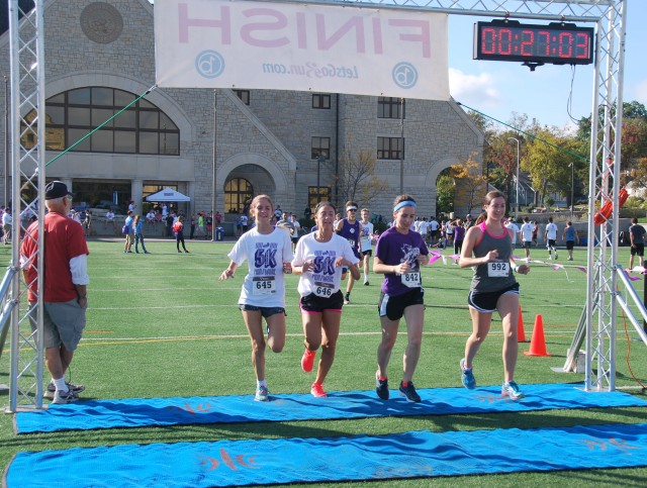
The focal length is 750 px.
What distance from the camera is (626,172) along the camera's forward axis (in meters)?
63.5

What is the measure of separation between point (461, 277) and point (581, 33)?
1437 centimetres

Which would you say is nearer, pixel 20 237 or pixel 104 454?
pixel 104 454

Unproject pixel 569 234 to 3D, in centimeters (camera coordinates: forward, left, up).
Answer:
(3219, -1055, 39)

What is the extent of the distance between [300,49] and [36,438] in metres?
4.86

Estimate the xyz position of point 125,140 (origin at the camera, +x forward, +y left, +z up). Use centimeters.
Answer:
(5222, 1374, 717)

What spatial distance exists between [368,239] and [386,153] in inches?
1661

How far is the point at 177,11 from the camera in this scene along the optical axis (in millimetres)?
8141

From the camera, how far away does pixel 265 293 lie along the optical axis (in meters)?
7.32

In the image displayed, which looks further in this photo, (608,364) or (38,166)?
(608,364)

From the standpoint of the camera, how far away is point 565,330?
1238 centimetres

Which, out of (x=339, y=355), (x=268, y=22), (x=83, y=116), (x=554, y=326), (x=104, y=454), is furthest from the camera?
(x=83, y=116)

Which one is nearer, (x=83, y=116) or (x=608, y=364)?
(x=608, y=364)

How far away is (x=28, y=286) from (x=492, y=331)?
7527 mm

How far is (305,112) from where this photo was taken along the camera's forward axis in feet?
194

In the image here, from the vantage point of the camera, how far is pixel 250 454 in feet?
19.3

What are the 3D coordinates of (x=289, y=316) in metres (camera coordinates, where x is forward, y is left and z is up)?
(13.37, 0.60, -1.30)

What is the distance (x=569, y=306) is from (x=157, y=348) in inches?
365

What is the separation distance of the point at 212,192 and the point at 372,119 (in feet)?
49.4

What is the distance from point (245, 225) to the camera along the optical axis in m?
51.1

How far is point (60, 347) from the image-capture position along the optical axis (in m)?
7.34

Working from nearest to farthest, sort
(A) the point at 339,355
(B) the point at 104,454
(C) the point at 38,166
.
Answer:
(B) the point at 104,454
(C) the point at 38,166
(A) the point at 339,355

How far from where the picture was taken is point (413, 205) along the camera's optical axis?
7559 mm
